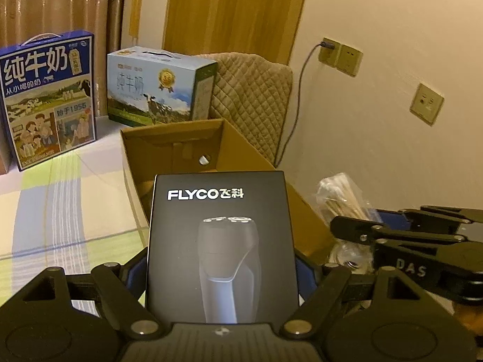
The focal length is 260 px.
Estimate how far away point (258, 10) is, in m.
0.72
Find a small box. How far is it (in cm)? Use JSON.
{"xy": [153, 86], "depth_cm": 59.3}
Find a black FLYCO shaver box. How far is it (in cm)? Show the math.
Position in the image: (221, 263)
Opposite edges: (148, 250), (293, 250)
Span in the image = 293 - 148 = 145 px
Actual span ≈ 7.5 cm
Depth = focal length * actual span / span in the image = 260 * 7.5 / 145 = 13.4 cm
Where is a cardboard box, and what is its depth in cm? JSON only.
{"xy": [44, 78], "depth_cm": 41.6}
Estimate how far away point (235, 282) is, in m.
0.12
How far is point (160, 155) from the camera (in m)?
0.50
